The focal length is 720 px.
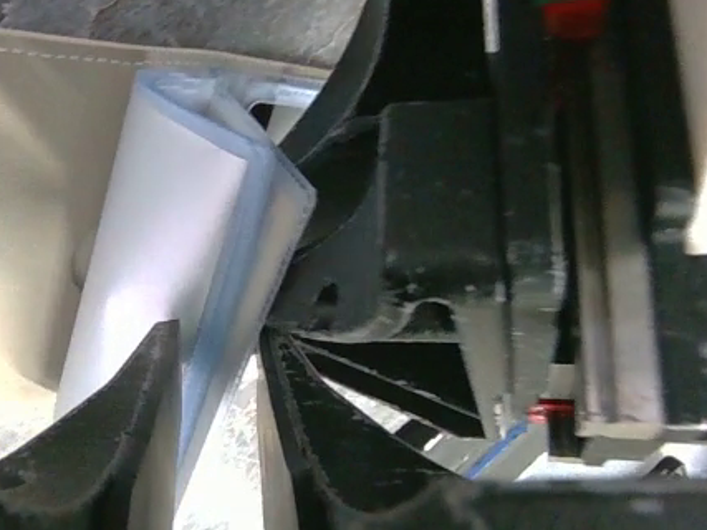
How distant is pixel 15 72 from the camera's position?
0.138m

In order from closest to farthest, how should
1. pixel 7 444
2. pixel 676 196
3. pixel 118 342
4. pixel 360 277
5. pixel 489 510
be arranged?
pixel 489 510 → pixel 676 196 → pixel 360 277 → pixel 118 342 → pixel 7 444

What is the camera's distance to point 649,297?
0.074 m

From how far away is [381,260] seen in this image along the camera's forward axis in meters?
0.075

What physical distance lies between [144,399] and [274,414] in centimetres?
1.8

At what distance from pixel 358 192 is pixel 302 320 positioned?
27 mm

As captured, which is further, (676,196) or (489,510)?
(676,196)

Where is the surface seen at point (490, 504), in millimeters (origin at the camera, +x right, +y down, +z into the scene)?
(6, 11, 34)

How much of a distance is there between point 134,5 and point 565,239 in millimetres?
111

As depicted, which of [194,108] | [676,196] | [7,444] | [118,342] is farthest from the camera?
[7,444]

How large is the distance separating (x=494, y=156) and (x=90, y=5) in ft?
0.344

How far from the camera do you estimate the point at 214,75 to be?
170 millimetres

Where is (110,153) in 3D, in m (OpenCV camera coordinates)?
(-0.058, -0.027, 0.164)

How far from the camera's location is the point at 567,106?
81 mm

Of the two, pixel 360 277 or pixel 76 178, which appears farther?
pixel 76 178

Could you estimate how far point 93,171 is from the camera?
0.536 feet

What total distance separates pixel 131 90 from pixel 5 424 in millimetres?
102

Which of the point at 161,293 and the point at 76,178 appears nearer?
the point at 161,293

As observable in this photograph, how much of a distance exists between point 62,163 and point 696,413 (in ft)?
0.443

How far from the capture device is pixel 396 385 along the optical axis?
0.149 metres

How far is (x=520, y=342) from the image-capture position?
0.087 m

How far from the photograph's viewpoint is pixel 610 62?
3.19 inches

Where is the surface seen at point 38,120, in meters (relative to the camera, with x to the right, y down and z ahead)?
(-0.069, -0.032, 0.147)
